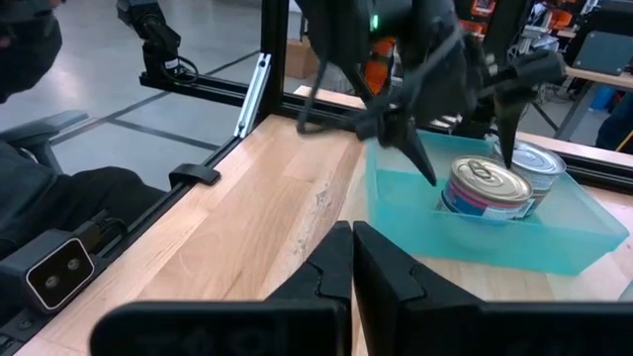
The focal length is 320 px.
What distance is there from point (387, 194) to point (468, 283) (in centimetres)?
15.2

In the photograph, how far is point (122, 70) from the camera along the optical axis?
2.994 meters

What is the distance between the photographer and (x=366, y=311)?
8.2 centimetres

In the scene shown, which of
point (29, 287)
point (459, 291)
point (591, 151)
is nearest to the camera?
point (459, 291)

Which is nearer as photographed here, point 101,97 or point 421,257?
point 421,257

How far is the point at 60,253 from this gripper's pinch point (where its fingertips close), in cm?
24.5

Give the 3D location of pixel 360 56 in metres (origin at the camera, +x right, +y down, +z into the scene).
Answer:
(0.033, -0.099, 0.256)

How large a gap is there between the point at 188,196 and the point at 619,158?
746 millimetres

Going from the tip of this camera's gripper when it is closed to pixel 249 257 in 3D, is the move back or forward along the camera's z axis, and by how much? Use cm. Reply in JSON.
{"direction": "forward", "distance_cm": 20.7}

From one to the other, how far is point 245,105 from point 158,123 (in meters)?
2.024

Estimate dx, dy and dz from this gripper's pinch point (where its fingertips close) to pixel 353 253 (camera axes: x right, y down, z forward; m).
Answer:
(-0.001, 0.001, -0.024)

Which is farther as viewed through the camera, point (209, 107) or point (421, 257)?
point (209, 107)

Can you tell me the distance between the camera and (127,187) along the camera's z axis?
63.5 centimetres

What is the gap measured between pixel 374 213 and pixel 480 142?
8.49 inches

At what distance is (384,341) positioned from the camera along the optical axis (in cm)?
6.8

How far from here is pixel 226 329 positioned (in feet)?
0.115

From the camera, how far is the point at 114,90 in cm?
262.6

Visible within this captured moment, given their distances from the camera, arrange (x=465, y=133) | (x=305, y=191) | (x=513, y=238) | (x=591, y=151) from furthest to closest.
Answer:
(x=591, y=151) > (x=465, y=133) > (x=305, y=191) > (x=513, y=238)

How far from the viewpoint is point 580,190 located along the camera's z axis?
36.0 cm

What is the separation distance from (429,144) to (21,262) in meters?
0.447

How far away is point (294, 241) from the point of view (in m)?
0.341

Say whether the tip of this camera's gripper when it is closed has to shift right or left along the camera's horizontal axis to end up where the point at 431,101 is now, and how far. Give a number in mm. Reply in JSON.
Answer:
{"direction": "right", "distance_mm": 77}

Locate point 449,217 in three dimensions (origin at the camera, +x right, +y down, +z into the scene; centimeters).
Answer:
(12.8, 3.6, 31.3)

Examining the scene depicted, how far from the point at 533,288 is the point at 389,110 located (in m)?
0.235

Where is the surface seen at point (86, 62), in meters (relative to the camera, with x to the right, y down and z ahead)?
(-2.264, -1.140, 3.078)

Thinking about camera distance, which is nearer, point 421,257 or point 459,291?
point 459,291

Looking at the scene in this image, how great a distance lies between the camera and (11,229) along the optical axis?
1.636ft
